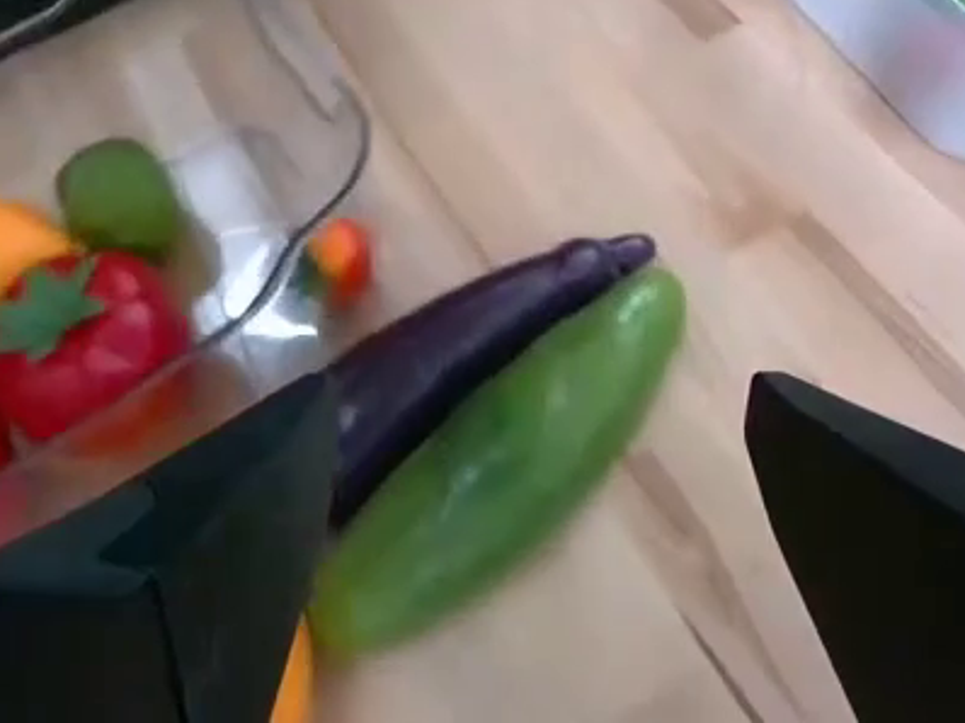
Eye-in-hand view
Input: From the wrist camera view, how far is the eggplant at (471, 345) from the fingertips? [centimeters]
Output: Approximately 15.9 centimeters
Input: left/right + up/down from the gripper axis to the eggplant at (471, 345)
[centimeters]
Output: 1.6 centimeters left, then 5.9 centimeters down
